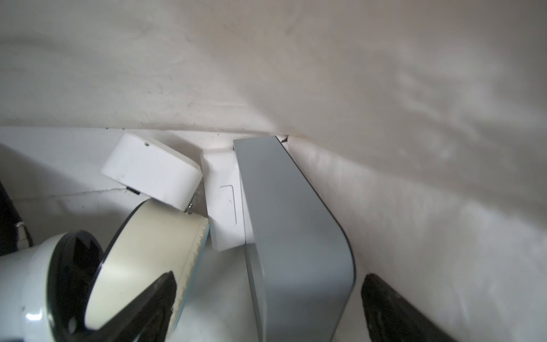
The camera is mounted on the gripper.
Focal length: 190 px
<question>In this picture, how far from the camera is point (241,300), in metres?</question>
<answer>Around 0.192 meters.</answer>
<question>Farther one, point (206,304) or point (133,272)?</question>
<answer>Point (206,304).</answer>
<question>I'm trying to figure out if point (222,278) or point (140,164) is closer to the camera. Which?</question>
<answer>Point (140,164).</answer>
